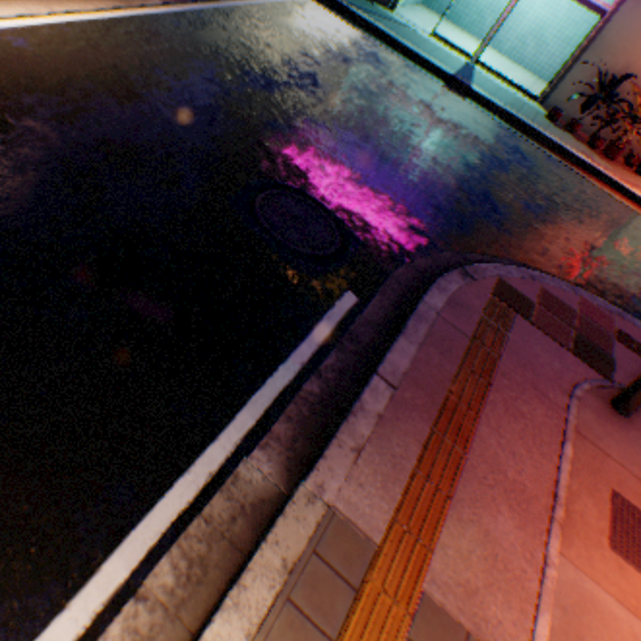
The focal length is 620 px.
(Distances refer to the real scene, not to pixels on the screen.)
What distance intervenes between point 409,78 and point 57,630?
11.7 metres

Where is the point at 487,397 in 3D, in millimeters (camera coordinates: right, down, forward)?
(1428, 615, 5941)

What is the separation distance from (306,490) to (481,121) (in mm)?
10322

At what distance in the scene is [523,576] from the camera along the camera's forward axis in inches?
189

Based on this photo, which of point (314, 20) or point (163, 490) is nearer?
point (163, 490)

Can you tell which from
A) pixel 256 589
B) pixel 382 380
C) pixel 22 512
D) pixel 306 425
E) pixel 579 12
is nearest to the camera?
pixel 22 512

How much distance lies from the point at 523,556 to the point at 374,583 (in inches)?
52.7

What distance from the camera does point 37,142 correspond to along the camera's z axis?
5.44 metres

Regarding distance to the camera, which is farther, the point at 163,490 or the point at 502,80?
the point at 502,80

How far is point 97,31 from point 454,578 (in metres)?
7.26

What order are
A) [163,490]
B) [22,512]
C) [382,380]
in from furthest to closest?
[382,380], [163,490], [22,512]

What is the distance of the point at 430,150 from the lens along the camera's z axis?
1013 cm

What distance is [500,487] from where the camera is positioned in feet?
17.3

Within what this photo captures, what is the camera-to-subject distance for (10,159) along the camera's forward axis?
16.8 ft

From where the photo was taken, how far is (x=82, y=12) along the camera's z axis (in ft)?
24.9

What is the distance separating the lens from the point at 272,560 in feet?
12.6

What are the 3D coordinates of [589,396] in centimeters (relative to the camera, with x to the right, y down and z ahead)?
(263, 66, 683)

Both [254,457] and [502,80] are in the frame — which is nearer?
[254,457]

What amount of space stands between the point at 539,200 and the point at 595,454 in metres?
5.79

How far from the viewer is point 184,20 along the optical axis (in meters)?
9.07

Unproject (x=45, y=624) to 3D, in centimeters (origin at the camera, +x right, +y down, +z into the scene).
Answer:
(-138, 146, 323)

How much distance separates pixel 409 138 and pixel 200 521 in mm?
7703

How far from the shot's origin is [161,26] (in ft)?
27.9
